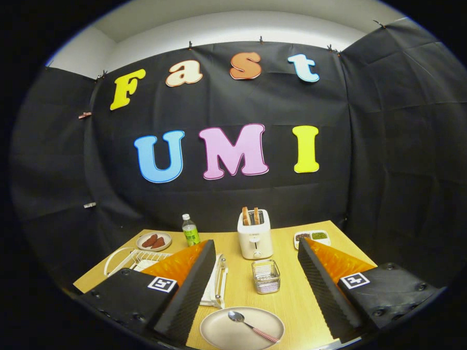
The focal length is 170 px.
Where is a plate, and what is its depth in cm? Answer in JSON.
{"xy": [164, 235], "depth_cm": 75.7}
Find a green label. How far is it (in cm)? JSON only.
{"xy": [192, 236], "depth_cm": 61.3}
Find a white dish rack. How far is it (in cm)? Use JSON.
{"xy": [141, 258], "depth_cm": 49.9}
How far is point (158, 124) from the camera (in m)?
0.803
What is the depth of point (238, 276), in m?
0.483
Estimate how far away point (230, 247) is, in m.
0.685
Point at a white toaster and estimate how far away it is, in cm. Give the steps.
Pixel: (254, 233)
Endpoints: (238, 236), (270, 233)
Size in pixels = √((270 - 238)² + (236 - 233)²) = 32 px
Physical size ≈ 11.1 cm
Depth = focal length × physical size / size in pixels = 170 × 11.1 / 32 = 59.0 cm
